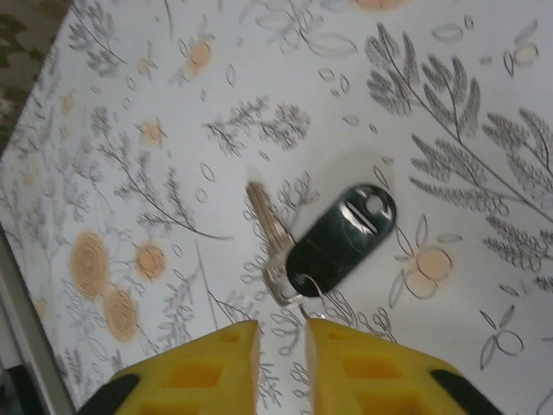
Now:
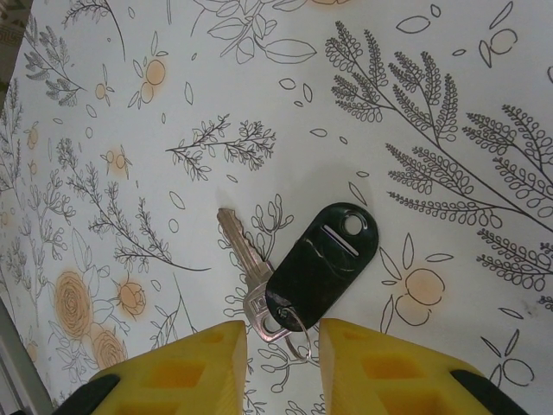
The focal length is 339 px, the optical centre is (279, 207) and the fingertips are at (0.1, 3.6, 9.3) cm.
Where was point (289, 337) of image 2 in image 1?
[302, 304]
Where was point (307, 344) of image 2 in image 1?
[319, 310]
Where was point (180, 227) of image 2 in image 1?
[207, 197]
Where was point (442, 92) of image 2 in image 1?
[467, 94]
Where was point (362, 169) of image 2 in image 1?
[387, 155]
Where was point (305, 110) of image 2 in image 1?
[340, 99]
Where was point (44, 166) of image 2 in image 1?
[76, 132]
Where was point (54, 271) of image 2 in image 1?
[74, 232]
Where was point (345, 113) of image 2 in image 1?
[377, 105]
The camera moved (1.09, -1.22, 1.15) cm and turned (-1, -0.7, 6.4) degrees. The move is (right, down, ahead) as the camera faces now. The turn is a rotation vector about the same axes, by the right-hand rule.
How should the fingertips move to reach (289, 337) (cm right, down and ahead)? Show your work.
Match in image 1: (302, 304)
Lens distortion: small
Without the rotation = (302, 304) rotated by (1, 0.7, -6.4) degrees = (316, 294)
Disparity in y = 294 - 337 = -43 px
Pixels from centre = 294 - 207 = 87 px
Depth = (focal length × move down - pixels from centre × move ahead) / disparity = (339 × (-1.22) - 87 × 1.15) / (-43) = (-413.58 - 100.05) / (-43) = -513.63 / (-43) = 11.9 cm
Right of the camera = (x - centre x) × depth / focal length = (289 - 279) × 11.9 / 339 = 0.4 cm
Down from the camera = (y - centre y) × depth / focal length = (337 - 207) × 11.9 / 339 = 4.6 cm
Offset = (right, down, depth) - fingertips = (0.4, 4.6, 11.9) - (0.1, 3.6, 9.3) = (0.3, 1.0, 2.6) cm
Between the fingers? no
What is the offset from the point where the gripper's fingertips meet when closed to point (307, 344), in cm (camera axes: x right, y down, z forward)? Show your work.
Match in image 1: (319, 310)
Lens distortion: small
Without the rotation = (319, 310) rotated by (1, 0.7, -6.4) degrees = (334, 298)
Disparity in y = 298 - 344 = -46 px
Pixels from centre = 298 - 207 = 91 px
Depth = (focal length × move down - pixels from centre × move ahead) / disparity = (339 × (-1.22) - 91 × 1.15) / (-46) = (-413.58 - 104.65) / (-46) = -518.23 / (-46) = 11.3 cm
Right of the camera = (x - centre x) × depth / focal length = (307 - 279) × 11.3 / 339 = 0.9 cm
Down from the camera = (y - centre y) × depth / focal length = (344 - 207) × 11.3 / 339 = 4.6 cm
Offset = (right, down, depth) - fingertips = (0.9, 4.6, 11.3) - (0.1, 3.6, 9.3) = (0.8, 1.0, 2.0) cm
Between the fingers? maybe
